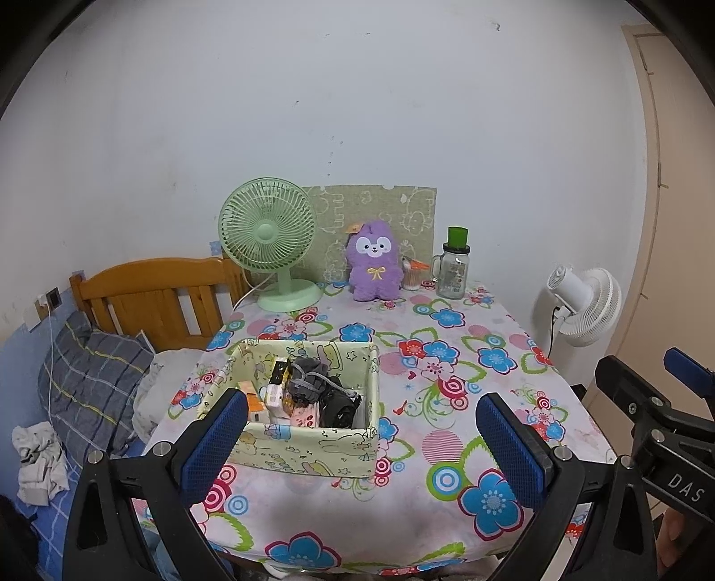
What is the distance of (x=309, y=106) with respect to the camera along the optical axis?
1.907 ft

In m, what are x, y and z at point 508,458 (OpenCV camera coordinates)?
(0.052, 0.051, 0.076)

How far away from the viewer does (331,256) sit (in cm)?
79.4

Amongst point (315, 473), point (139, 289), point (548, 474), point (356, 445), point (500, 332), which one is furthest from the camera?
point (139, 289)

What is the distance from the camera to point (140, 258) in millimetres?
739

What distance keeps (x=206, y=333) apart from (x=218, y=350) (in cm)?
43.3

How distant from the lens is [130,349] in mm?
725

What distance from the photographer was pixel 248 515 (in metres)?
0.23

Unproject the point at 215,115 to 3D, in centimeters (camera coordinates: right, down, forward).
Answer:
(-41.7, -56.8, 56.0)

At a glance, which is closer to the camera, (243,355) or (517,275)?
(243,355)

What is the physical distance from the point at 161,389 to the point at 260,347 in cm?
36.9

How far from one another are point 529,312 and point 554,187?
47.8cm

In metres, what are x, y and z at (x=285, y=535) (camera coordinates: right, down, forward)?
(-0.079, 0.238, 0.213)

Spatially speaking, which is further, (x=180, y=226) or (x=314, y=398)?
(x=180, y=226)

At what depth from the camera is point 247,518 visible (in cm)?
22.5

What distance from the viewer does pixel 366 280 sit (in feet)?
2.24

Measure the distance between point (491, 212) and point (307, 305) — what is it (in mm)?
613

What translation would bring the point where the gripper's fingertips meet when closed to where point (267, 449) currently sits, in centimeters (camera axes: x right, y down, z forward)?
(-10.0, 11.3, 12.8)

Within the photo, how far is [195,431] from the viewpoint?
0.241ft

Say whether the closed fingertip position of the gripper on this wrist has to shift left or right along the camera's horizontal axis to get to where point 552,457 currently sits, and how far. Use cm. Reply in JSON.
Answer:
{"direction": "right", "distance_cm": 5.9}

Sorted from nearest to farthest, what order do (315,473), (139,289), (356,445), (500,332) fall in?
1. (356,445)
2. (315,473)
3. (500,332)
4. (139,289)

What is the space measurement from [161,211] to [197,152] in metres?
0.23

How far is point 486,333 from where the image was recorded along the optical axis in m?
0.56

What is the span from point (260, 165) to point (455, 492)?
0.83 m

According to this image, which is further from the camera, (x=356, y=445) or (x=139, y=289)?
(x=139, y=289)

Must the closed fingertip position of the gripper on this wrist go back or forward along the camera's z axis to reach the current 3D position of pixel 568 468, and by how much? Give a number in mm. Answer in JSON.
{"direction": "back", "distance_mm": 78}

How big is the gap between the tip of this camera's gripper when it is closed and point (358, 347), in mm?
239
